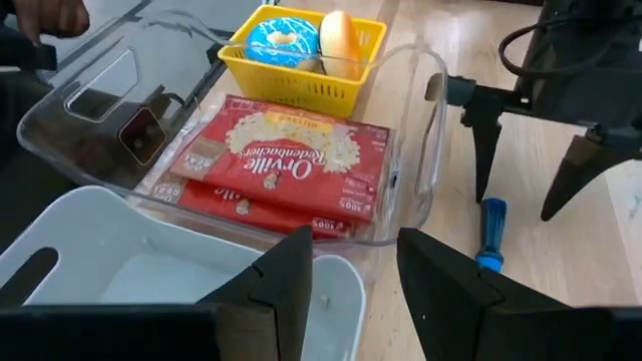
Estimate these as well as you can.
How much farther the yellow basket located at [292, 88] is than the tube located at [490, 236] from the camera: 56 mm.
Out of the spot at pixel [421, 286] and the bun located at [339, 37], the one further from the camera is the bun located at [339, 37].
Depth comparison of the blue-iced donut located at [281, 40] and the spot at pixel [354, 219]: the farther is the blue-iced donut located at [281, 40].
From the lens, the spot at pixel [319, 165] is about 253 mm away.
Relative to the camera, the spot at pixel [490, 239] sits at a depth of 253 mm.
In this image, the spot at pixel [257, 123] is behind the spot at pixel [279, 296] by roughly 219 mm.
